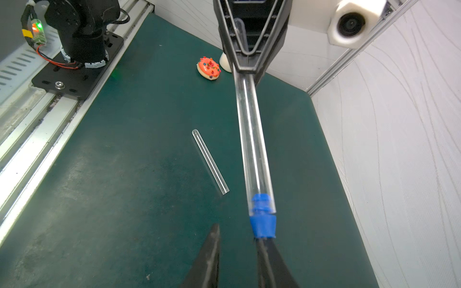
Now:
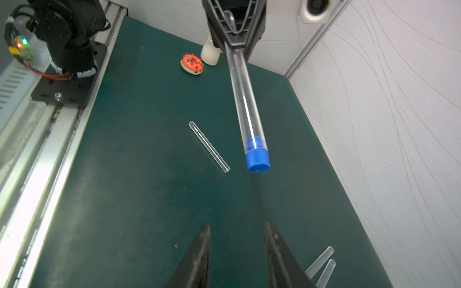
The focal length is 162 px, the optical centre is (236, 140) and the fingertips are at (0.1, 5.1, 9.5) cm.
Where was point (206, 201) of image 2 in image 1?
[194, 225]
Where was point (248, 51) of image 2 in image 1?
[258, 76]
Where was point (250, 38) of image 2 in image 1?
[262, 62]
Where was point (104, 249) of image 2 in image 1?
[63, 269]
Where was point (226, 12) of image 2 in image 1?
[239, 24]
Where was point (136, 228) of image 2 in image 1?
[106, 248]
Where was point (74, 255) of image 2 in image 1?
[27, 270]
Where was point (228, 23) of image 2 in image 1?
[239, 39]
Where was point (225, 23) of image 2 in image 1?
[236, 38]
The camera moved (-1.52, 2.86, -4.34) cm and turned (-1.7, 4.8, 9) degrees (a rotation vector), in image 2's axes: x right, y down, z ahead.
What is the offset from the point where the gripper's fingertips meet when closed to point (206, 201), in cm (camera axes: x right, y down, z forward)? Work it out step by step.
In image 1: (194, 225)
Lens distortion: small
Without the rotation = (194, 225) rotated by (1.7, -4.8, -9) degrees = (194, 227)
Disparity in y = 227 - 201 = 26 px
Pixels from centre = 227 - 140 = 87 px
Depth = (focal length * move down - pixels from centre * move ahead) / disparity = (162 * 2.86 - 87 * (-4.34)) / 26 = (463.32 - (-377.58)) / 26 = 840.9 / 26 = 32.3 cm
Right of the camera ~ -6.0 cm
Down from the camera ~ 11.4 cm
Offset = (right, down, depth) - fingertips = (-6.0, 11.4, 32.3) - (0.1, 5.1, 9.5) = (-6.1, 6.3, 22.8) cm
Between the fingers? no
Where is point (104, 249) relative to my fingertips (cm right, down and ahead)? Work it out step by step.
In image 1: (63, 269)
Lens distortion: small
Without the rotation = (63, 269) rotated by (1.7, -4.8, -9) degrees = (61, 301)
Disparity in y = 301 - 249 = 52 px
Pixels from centre = 301 - 140 = 161 px
Depth = (focal length * move down - pixels from centre * move ahead) / disparity = (162 * 2.86 - 161 * (-4.34)) / 52 = (463.32 - (-698.74)) / 52 = 1162.06 / 52 = 22.3 cm
Right of the camera ~ -18.2 cm
Down from the camera ~ 14.0 cm
Offset = (right, down, depth) - fingertips = (-18.2, 14.0, 22.3) - (0.1, 5.1, 9.5) = (-18.3, 8.9, 12.8) cm
Between the fingers? no
